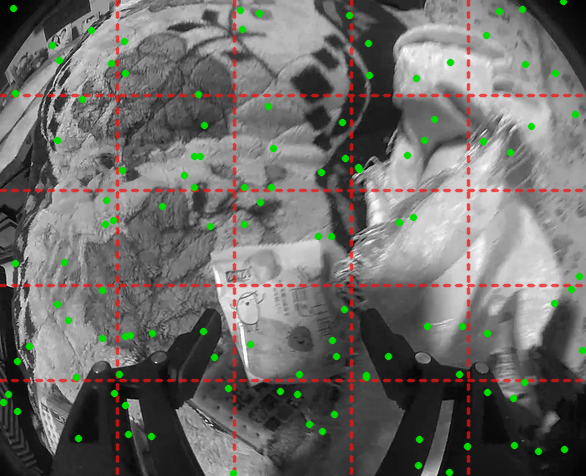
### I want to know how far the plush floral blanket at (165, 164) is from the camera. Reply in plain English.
Roughly 16.3 centimetres from the viewpoint.

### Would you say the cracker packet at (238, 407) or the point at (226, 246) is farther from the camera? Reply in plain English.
The point at (226, 246) is further away.

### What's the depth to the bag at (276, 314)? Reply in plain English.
10.5 centimetres, roughly.

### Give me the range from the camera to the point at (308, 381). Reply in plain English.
Approximately 10.3 centimetres.

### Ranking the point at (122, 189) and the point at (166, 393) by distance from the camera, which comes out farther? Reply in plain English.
The point at (122, 189) is farther.

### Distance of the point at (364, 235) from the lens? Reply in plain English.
It's 16.8 centimetres away.

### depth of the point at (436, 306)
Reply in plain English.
14.3 centimetres from the camera.

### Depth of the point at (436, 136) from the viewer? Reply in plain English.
It's roughly 14.2 centimetres from the lens.

